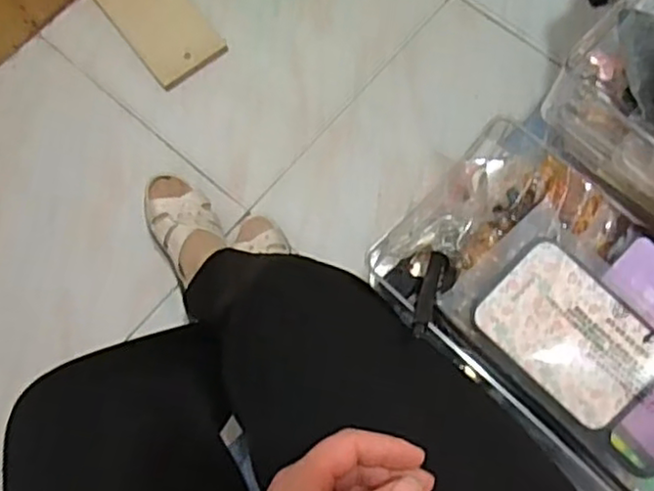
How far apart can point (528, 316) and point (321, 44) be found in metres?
0.76

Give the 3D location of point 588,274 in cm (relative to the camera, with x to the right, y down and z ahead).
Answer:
(17.5, 1.8, 43.7)

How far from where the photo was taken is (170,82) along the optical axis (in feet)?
3.62

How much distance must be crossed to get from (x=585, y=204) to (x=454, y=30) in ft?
2.30

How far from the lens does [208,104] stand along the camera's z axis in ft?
3.59

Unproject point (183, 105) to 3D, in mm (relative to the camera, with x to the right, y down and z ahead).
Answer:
(-228, -229, 1095)

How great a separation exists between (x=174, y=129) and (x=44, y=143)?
0.20 meters

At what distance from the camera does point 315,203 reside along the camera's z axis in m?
1.02

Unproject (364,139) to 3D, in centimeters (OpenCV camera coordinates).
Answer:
(6.0, -16.5, 102.8)

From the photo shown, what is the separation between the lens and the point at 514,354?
445 mm

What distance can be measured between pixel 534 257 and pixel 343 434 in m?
0.17

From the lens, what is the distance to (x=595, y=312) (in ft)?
1.42

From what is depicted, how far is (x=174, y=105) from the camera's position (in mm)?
1096

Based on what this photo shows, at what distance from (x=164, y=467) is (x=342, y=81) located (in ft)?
2.30

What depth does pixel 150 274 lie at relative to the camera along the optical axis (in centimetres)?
106.0

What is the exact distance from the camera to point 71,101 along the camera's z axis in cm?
109.7

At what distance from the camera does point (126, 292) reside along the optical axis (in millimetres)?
1056
